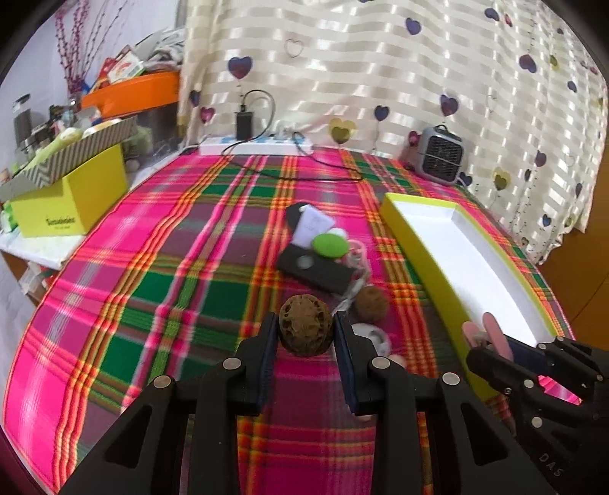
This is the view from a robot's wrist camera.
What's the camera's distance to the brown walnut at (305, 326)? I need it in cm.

10.3

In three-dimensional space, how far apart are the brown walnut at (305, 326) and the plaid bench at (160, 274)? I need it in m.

0.171

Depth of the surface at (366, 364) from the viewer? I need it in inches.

3.1

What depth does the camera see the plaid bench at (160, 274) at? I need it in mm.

198

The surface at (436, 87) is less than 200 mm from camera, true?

No

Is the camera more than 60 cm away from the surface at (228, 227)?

No

